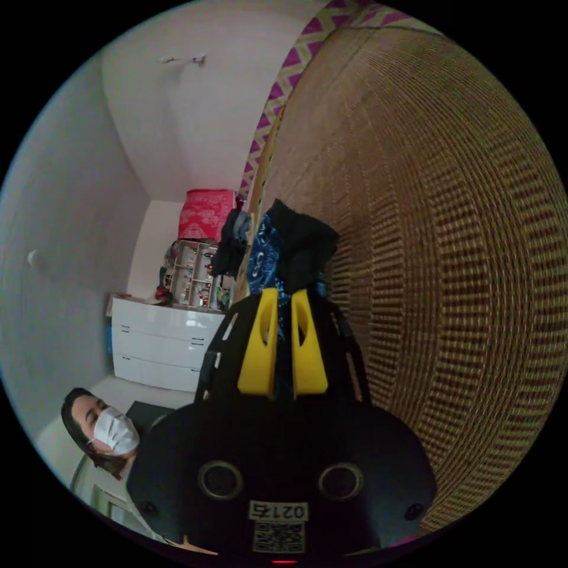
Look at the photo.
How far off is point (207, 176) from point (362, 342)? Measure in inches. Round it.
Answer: 147 inches
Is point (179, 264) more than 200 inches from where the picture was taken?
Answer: No
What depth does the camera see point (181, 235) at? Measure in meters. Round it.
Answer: 3.15 meters
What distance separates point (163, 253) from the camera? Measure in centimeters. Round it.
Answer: 339 centimeters
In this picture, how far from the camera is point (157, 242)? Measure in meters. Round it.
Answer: 3.35 meters
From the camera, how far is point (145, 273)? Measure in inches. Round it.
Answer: 127 inches
